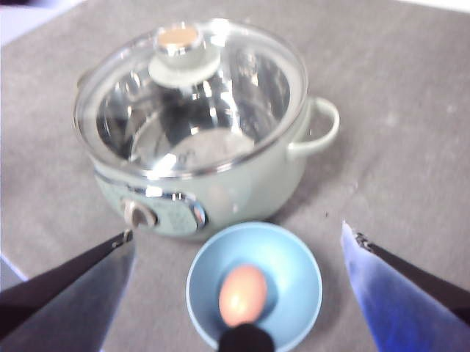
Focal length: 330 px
> How far away from the fingertips is the egg (millimetres)?
roughly 201 millimetres
> Figure out whether the lid lies left or right of the hand.
left
> Compute the distance along the gripper's forward axis from the finger tips to the lid. (Unit: millimetres)
roughly 352 millimetres
